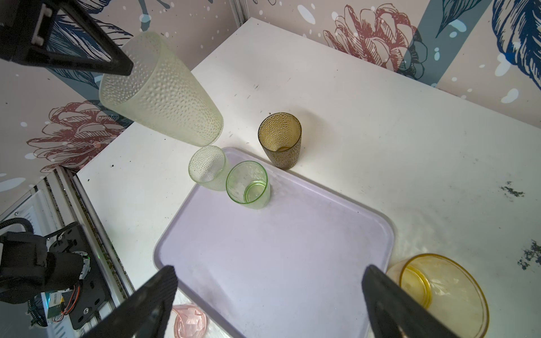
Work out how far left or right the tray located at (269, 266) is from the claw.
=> About 0.002 meters right, I think.
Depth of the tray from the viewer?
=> The tray sits about 0.335 meters away.
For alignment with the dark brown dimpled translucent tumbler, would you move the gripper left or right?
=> That's right.
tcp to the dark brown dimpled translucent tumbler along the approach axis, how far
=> Roughly 0.310 meters.
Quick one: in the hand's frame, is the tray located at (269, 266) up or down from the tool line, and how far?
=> Shift 0.212 meters down.
